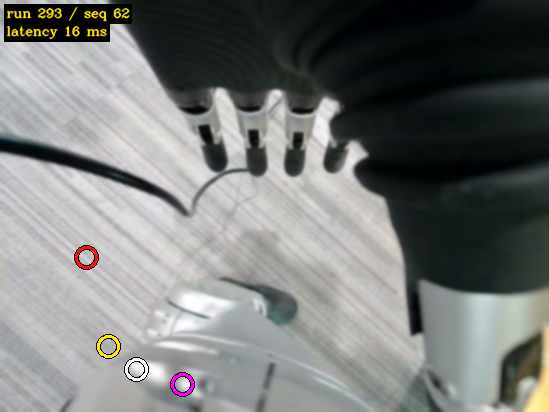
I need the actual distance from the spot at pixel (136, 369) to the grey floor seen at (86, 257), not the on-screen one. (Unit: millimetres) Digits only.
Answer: 468
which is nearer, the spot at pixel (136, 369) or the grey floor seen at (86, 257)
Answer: spot at pixel (136, 369)
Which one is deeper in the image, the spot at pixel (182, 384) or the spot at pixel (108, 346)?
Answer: spot at pixel (108, 346)
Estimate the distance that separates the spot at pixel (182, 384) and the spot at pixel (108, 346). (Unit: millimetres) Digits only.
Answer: 471
